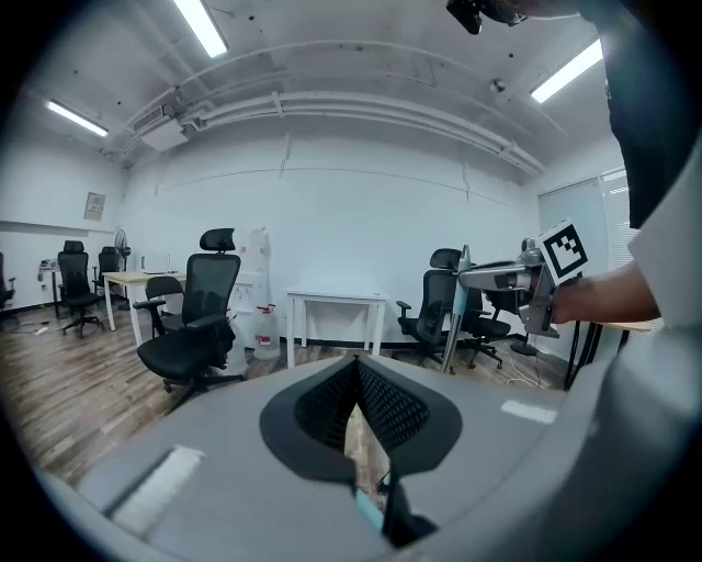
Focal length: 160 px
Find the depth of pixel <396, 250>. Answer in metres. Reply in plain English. Along the camera's viewing axis, pixel <396, 250> is 1.80 m out.
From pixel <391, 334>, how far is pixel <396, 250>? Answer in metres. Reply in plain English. Pixel <391, 334> and pixel <396, 250> sit about 0.97 m from each other.
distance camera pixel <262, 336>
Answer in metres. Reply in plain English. Pixel <262, 336> appears at a camera distance of 1.43 m.
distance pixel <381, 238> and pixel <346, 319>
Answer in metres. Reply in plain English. From pixel <381, 238> to pixel <346, 319> it is 0.99 m.
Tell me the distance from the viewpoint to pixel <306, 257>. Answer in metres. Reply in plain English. The z-distance from the camera to pixel <306, 257> is 1.76 m.
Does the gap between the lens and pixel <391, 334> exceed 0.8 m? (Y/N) Y
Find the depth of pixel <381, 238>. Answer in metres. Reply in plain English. The picture puts pixel <381, 238> at a depth of 1.78 m.
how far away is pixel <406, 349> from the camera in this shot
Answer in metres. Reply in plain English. From the lens, pixel <406, 349> is about 1.82 m away.
